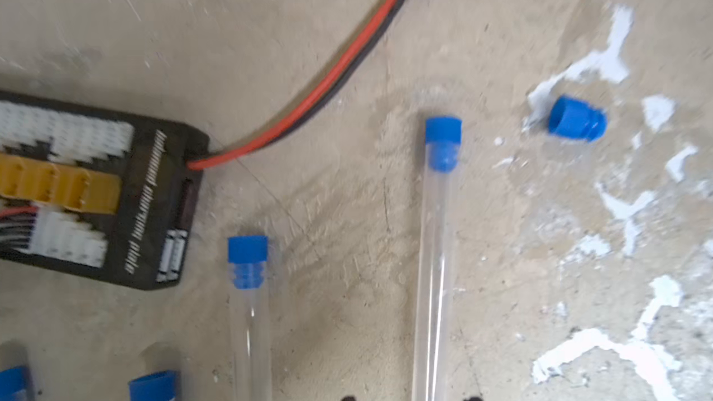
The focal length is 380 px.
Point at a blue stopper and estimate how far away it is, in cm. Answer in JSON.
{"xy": [578, 120], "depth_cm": 15.4}
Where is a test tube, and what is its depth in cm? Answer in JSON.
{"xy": [444, 127], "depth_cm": 15.6}
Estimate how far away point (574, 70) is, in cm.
17.0
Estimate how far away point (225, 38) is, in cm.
17.8
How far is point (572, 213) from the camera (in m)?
0.165
